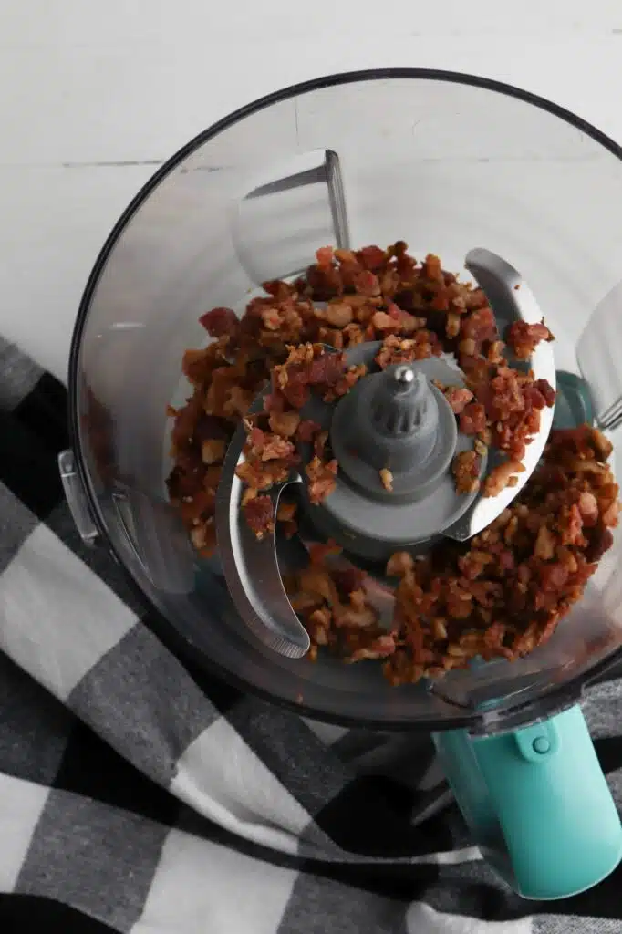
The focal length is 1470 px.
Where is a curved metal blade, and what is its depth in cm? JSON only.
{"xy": [541, 363], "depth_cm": 49.1}
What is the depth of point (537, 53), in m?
0.591
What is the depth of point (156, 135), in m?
0.582
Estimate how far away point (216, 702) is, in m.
0.531
